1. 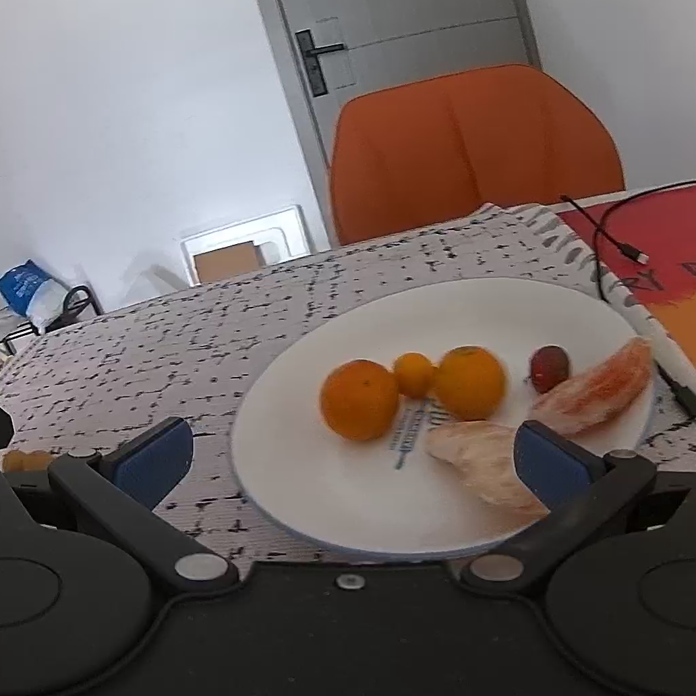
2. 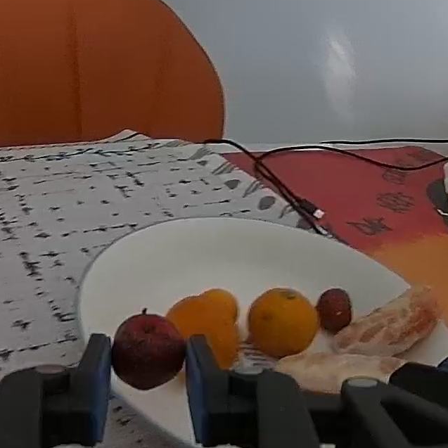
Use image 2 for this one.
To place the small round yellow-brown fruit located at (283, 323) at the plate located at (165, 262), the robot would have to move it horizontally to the left in the image.
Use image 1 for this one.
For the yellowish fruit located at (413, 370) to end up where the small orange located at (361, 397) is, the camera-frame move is 29 millimeters to the left, 10 millimeters down and 25 millimeters back.
